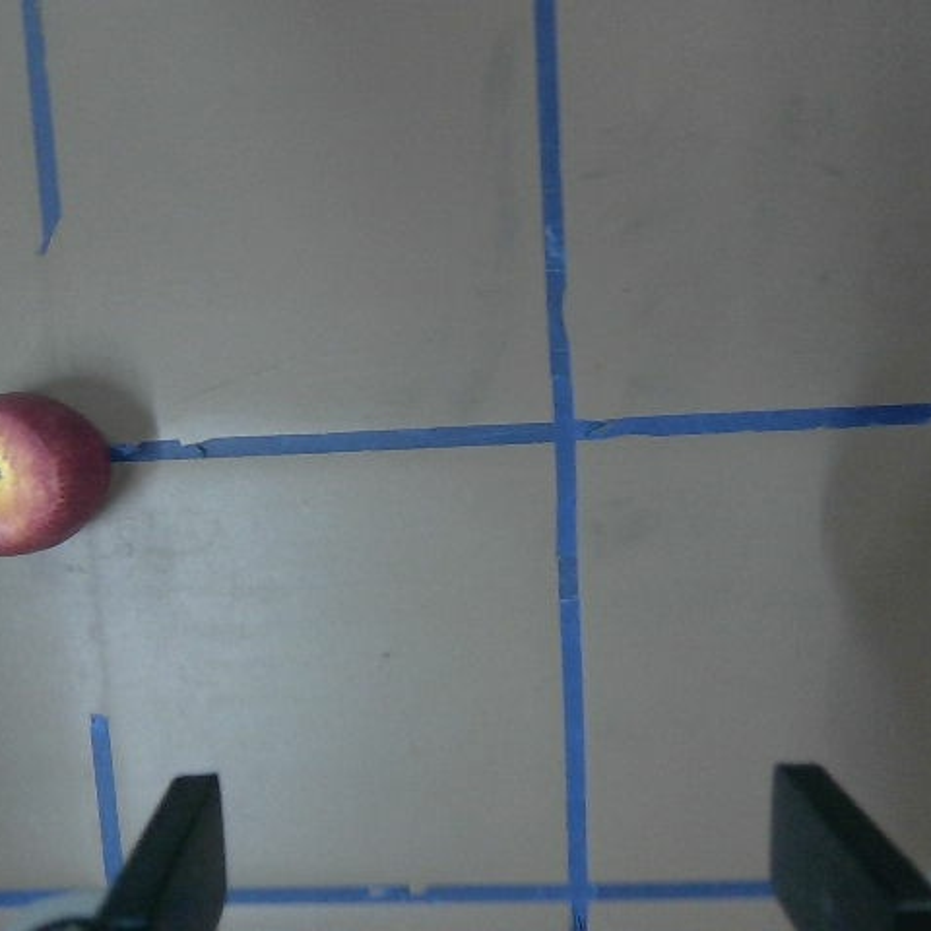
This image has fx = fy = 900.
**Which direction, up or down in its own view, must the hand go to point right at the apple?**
up

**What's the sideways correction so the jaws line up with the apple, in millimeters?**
left: 190 millimeters

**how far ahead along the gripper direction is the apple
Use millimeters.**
235 millimeters

